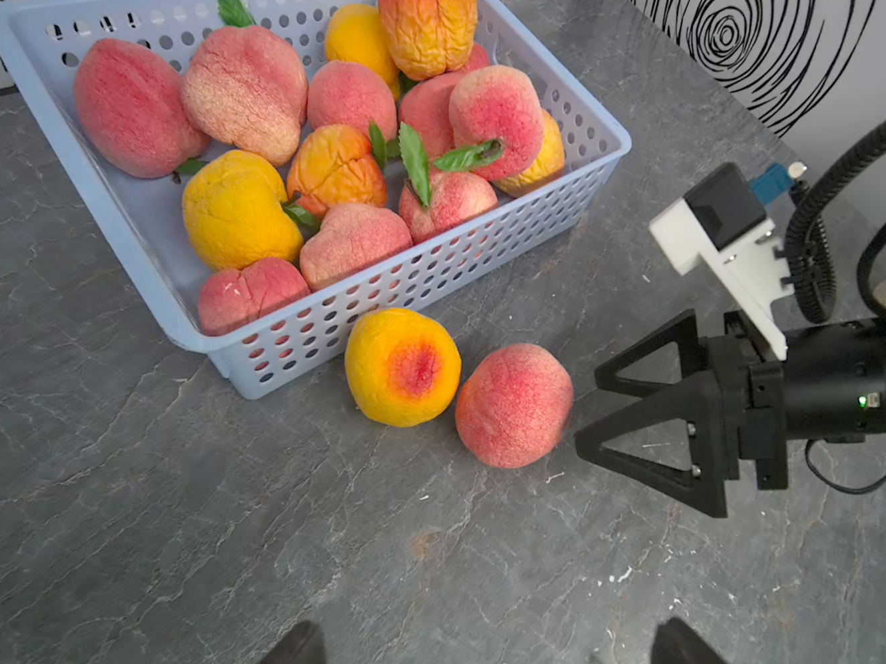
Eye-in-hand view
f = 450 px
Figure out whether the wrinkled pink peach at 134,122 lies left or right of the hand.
left

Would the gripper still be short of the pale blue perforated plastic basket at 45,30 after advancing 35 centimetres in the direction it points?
no

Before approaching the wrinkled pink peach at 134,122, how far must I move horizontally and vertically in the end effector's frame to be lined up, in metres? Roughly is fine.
0.22 to the left and 0.10 up

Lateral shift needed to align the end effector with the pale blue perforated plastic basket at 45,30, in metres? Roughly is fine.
0.27 to the left

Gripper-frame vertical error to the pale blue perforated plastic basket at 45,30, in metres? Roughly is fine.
0.15 up

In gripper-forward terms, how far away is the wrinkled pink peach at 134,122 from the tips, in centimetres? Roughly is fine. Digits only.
26

